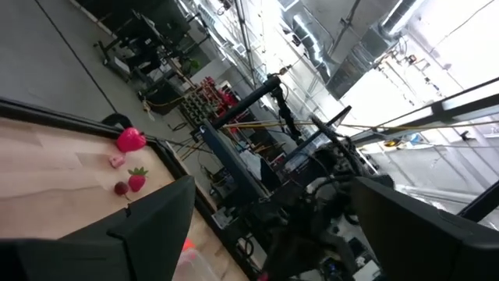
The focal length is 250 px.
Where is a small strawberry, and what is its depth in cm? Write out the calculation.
Pixel: (137, 174)
Opposite edges: (138, 168), (138, 191)
Size in pixels = 191 - 168 = 23 px
Physical size: about 5.3 cm
Distance from the camera = focal length * physical size / size in pixels = 250 * 5.3 / 23 = 57.6 cm
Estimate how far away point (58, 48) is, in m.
2.572
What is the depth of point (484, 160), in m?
2.952
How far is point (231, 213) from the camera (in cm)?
87.2
